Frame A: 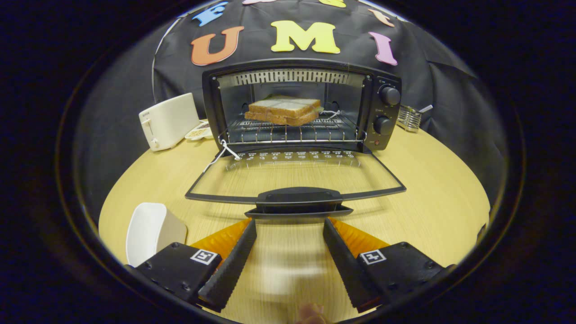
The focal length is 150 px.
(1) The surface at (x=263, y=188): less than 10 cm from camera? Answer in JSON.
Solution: {"result": false}
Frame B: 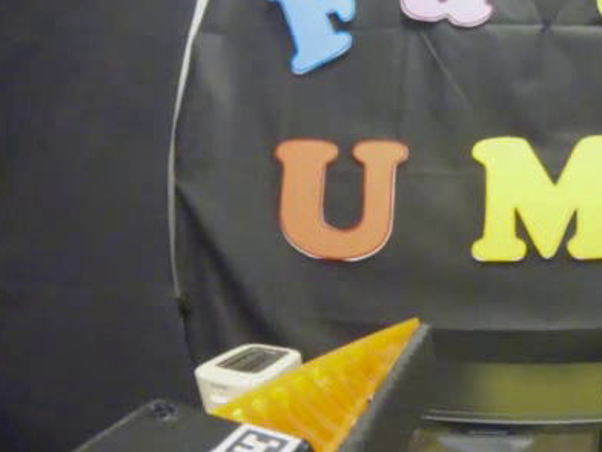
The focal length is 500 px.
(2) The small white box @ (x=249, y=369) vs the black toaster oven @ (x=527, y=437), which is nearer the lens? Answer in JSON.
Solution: {"result": "black toaster oven"}
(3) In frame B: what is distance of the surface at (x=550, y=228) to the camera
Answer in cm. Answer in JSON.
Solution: {"result_cm": 92.2}
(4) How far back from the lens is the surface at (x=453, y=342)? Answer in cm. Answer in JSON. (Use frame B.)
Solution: {"result_cm": 99.1}
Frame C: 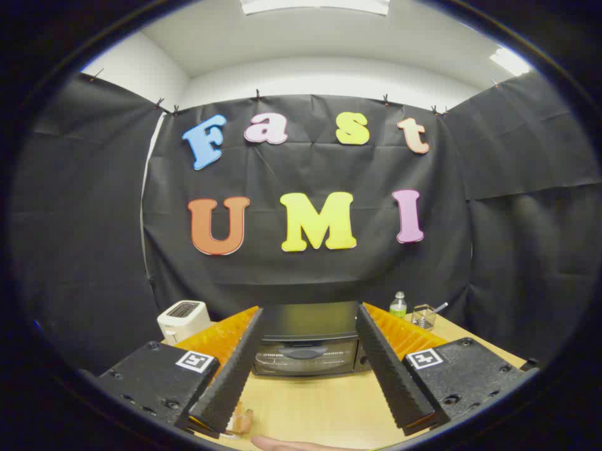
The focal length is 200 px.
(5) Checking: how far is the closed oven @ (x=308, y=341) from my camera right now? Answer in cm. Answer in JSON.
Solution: {"result_cm": 38.3}
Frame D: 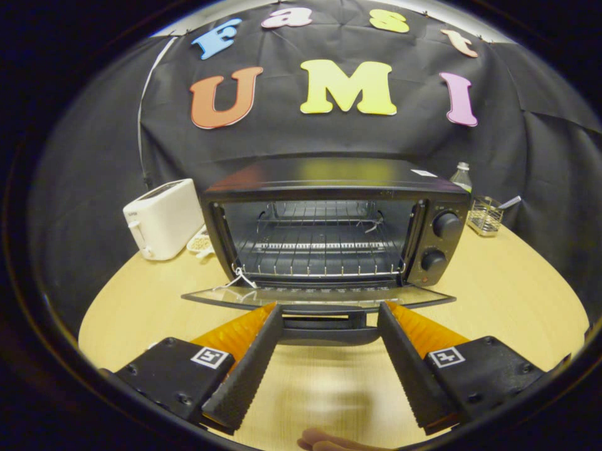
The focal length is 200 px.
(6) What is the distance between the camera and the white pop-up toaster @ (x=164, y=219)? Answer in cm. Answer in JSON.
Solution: {"result_cm": 37.9}
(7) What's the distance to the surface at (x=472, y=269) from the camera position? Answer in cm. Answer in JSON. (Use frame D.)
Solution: {"result_cm": 28.6}
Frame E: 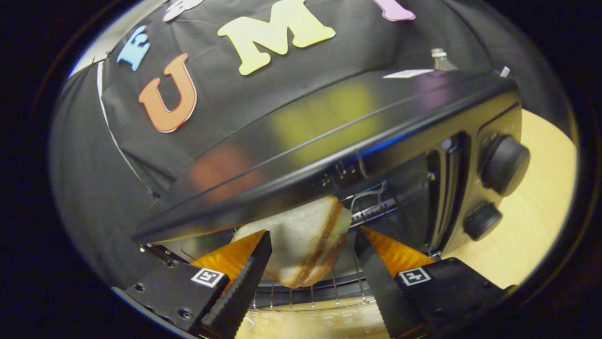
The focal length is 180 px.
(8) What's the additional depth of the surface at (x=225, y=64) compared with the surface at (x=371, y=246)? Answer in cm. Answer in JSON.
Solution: {"result_cm": 34.5}
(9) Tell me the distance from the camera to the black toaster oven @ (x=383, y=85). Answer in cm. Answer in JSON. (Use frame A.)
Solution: {"result_cm": 16.5}
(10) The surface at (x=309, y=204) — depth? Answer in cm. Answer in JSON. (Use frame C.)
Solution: {"result_cm": 93.5}
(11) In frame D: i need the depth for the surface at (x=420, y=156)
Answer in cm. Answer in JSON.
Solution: {"result_cm": 60.4}
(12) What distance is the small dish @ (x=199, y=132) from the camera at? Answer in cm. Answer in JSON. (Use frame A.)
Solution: {"result_cm": 35.3}
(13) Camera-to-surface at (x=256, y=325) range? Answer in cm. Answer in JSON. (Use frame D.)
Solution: {"result_cm": 11.2}
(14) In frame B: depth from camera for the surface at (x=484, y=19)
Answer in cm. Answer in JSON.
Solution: {"result_cm": 100.1}
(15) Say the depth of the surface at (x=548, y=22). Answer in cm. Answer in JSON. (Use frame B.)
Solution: {"result_cm": 93.9}
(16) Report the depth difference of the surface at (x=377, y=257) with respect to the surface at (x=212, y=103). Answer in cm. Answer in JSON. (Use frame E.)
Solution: {"result_cm": -41.2}
